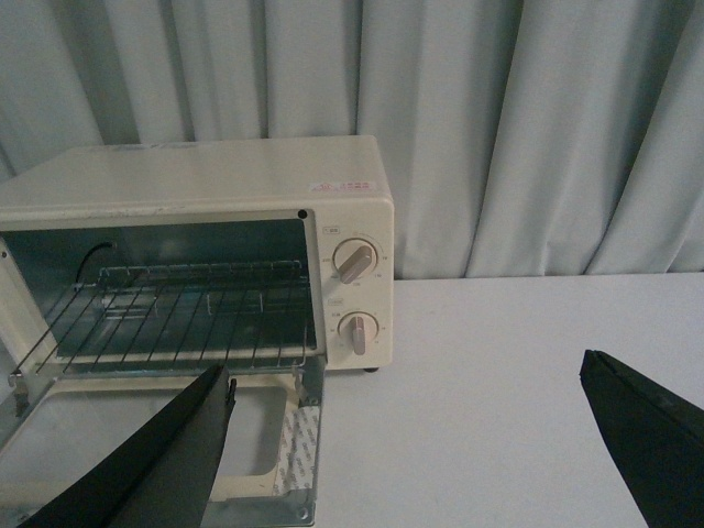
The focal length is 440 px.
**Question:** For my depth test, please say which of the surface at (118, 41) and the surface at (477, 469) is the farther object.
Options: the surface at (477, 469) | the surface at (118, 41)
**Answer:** the surface at (118, 41)

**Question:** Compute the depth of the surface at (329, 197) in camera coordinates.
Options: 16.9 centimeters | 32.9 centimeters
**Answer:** 32.9 centimeters

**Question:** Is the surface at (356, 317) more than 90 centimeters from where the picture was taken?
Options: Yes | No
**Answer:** No

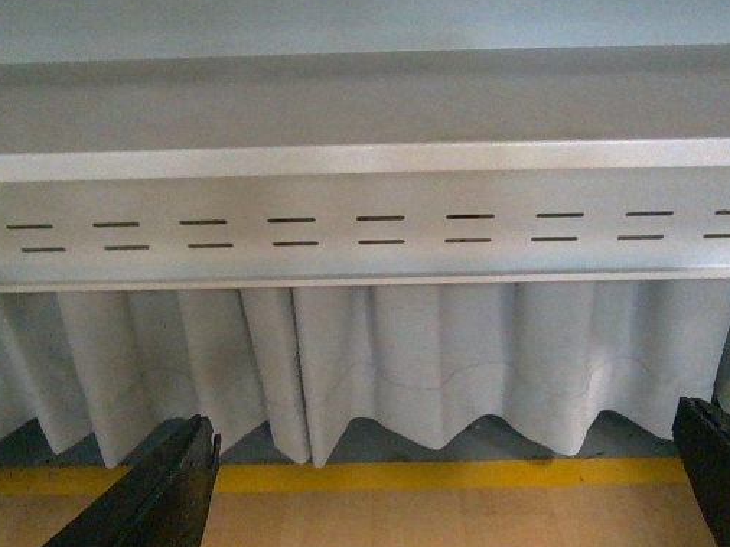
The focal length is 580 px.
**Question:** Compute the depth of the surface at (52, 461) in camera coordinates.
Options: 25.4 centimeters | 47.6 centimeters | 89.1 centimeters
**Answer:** 89.1 centimeters

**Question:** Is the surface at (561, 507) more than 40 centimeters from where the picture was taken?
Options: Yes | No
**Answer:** Yes

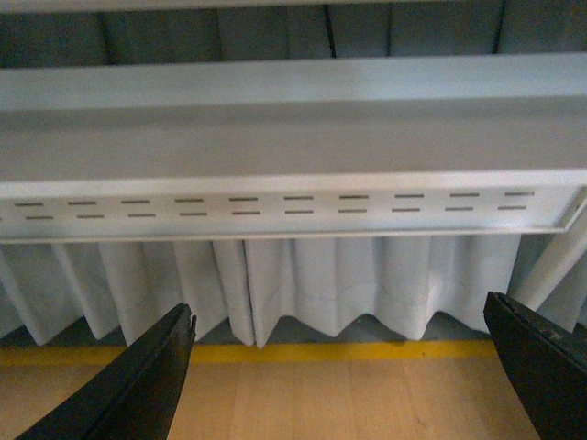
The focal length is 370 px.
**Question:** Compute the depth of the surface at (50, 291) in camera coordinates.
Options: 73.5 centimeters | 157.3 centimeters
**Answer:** 73.5 centimeters

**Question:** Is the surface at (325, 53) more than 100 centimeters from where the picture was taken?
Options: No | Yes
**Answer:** No

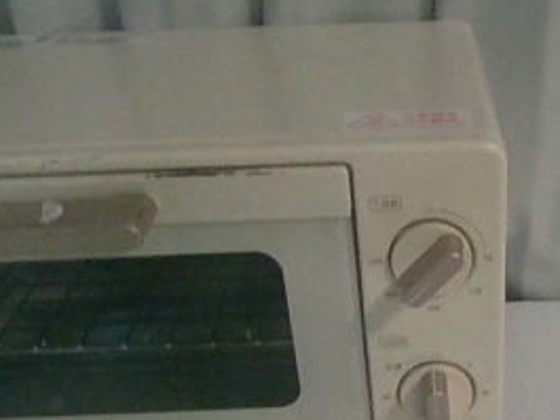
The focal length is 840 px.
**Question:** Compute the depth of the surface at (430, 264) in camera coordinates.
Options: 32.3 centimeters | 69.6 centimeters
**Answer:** 32.3 centimeters

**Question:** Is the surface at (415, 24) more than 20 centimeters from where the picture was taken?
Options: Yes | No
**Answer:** Yes

